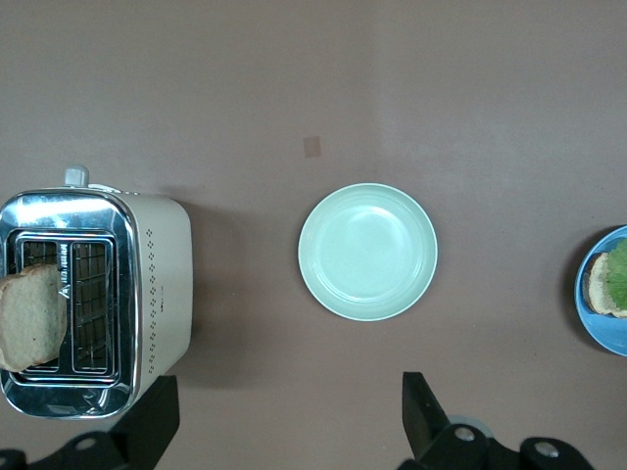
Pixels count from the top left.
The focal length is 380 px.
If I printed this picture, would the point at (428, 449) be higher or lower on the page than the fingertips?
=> lower
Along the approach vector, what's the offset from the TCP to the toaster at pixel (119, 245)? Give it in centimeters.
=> about 22.9 cm
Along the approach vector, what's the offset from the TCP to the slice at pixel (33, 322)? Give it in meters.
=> about 0.217 m
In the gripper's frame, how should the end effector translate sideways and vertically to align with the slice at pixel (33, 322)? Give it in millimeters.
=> 280 mm to the left, 42 mm down
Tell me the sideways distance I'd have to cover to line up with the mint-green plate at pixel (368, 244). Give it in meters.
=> 0.086 m to the right
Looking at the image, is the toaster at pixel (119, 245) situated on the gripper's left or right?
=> left
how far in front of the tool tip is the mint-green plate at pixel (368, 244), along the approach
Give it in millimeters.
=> about 397 mm
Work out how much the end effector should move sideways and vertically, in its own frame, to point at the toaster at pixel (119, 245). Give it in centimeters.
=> 19.4 cm to the left, 3.6 cm up
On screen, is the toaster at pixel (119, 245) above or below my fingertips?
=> above
